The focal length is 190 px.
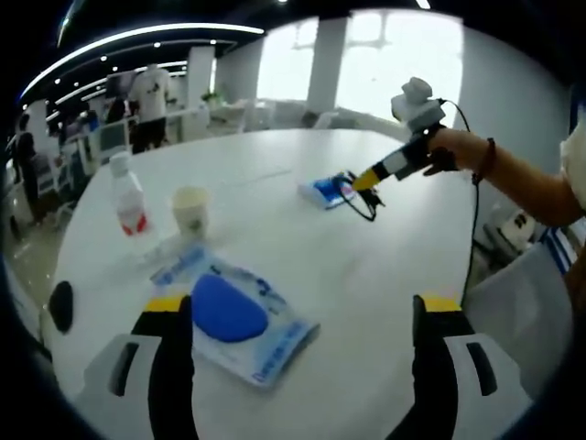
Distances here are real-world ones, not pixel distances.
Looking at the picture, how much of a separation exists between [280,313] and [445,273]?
323mm

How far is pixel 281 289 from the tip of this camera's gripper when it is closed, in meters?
0.139

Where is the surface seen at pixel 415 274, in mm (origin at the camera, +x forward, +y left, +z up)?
(293, -203, -106)

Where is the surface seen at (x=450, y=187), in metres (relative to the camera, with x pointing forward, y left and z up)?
(0.781, -0.773, 0.141)

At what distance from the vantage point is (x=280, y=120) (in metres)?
2.300

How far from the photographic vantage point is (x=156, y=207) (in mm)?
355

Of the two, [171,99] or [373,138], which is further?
[171,99]

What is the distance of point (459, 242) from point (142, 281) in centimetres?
68.4

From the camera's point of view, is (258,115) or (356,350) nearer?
(356,350)

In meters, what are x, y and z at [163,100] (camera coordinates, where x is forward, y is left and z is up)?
(1.614, 1.683, 1.393)

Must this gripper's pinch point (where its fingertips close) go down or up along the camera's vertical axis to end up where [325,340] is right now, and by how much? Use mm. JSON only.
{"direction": "down", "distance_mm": 98}

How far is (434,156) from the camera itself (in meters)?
0.219

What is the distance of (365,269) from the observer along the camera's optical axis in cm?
29.9

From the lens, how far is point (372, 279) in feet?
0.923

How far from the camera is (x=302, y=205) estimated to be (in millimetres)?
435

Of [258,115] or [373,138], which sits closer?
[373,138]

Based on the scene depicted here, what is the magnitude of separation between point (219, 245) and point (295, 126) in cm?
245.2

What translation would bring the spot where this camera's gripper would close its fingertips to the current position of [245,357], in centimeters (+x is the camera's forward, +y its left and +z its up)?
(3.1, 5.5, -9.6)

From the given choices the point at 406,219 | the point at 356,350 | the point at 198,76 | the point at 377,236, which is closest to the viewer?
the point at 356,350

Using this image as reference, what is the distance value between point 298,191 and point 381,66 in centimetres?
256.7

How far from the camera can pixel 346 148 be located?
3.167 feet

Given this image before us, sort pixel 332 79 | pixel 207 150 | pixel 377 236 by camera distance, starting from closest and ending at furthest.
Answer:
pixel 377 236 < pixel 207 150 < pixel 332 79

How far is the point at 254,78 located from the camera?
12.006 feet

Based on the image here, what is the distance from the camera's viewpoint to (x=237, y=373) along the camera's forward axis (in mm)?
135

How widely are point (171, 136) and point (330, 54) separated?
2754 millimetres

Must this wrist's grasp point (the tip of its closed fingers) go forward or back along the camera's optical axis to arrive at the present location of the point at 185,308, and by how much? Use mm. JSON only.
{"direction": "back", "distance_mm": 46}

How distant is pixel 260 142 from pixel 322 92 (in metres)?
2.429
